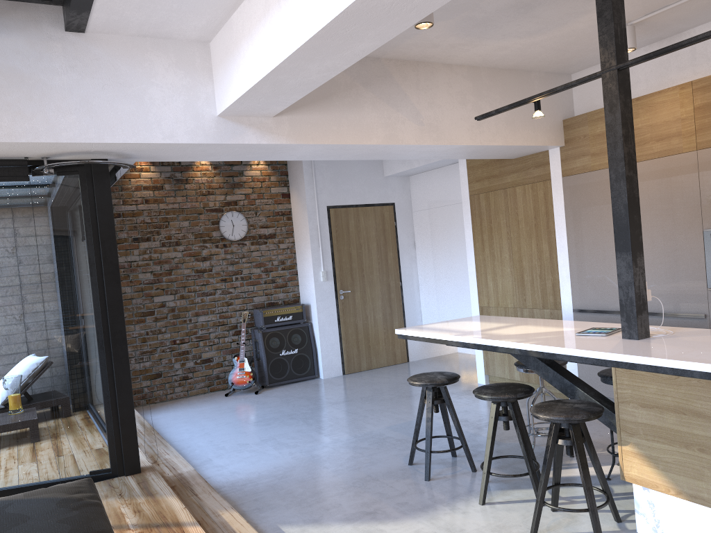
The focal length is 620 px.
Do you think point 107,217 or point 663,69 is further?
point 663,69

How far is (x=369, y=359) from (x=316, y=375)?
0.73 metres

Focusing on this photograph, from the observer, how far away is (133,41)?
3562mm

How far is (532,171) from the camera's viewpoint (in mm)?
5612

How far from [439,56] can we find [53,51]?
255 cm

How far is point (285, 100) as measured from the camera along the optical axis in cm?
358

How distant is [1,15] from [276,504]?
3153mm

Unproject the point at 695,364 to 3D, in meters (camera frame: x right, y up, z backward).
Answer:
(1.43, -0.37, -2.58)

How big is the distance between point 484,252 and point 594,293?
4.53 feet

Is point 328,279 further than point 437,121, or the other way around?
point 328,279

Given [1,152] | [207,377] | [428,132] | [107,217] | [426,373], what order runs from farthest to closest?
[207,377] → [428,132] → [426,373] → [107,217] → [1,152]

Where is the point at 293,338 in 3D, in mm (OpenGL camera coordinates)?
(-762, -765, -7548)

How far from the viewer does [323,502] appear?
376 centimetres

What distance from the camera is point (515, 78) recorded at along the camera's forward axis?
500 cm

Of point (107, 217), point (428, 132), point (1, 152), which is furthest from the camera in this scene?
point (428, 132)

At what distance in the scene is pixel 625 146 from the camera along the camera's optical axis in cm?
319

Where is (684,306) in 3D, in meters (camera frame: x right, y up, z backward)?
(2.39, -0.22, -4.47)

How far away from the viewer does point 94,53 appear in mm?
3458

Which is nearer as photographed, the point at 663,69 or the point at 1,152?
the point at 1,152

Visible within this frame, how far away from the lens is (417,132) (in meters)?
4.52

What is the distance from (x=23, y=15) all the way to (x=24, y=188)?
3.51ft

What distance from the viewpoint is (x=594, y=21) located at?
4030 millimetres

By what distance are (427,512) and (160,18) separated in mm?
3108
